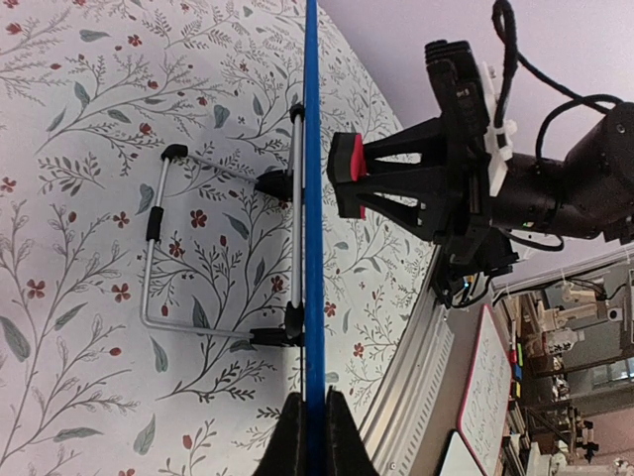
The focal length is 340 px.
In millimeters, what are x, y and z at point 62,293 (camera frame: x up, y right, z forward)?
(-39, -165, 178)

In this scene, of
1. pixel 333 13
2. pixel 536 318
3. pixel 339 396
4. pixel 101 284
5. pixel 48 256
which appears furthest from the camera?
pixel 536 318

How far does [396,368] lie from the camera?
0.41 metres

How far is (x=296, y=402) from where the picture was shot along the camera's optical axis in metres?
0.08

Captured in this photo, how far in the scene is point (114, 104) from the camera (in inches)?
9.52

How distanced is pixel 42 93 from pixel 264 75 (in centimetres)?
27.5

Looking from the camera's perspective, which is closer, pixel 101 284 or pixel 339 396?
pixel 339 396

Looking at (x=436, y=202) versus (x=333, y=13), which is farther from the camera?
(x=333, y=13)

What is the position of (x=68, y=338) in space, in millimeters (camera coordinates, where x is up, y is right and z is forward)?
(-68, -159, 172)

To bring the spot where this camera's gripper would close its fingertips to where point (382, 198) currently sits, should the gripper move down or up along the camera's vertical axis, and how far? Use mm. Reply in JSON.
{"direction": "up", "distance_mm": 77}

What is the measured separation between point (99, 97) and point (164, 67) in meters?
0.08

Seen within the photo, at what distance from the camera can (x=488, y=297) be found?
2.506ft

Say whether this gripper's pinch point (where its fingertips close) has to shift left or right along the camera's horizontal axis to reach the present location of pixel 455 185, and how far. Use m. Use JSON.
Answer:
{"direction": "right", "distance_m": 0.086}

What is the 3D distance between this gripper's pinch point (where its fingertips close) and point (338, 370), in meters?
0.26

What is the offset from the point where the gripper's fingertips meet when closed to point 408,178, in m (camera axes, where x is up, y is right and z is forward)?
(0.086, 0.060, 0.114)

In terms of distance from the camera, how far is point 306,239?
0.10 m

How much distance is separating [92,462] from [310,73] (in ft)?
0.85

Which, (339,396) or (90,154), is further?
(90,154)

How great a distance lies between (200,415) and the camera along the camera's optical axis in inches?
8.63

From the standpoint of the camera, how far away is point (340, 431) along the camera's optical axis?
7.0 centimetres

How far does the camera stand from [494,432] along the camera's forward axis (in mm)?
584

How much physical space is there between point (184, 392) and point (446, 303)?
0.47 metres

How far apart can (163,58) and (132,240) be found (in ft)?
0.65

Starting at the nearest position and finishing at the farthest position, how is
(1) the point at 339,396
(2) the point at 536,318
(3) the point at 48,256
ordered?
(1) the point at 339,396 < (3) the point at 48,256 < (2) the point at 536,318

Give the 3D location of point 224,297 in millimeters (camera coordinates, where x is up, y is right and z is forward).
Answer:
(-53, -74, 270)

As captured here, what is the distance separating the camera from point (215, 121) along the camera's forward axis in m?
0.32

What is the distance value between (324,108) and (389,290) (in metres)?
0.28
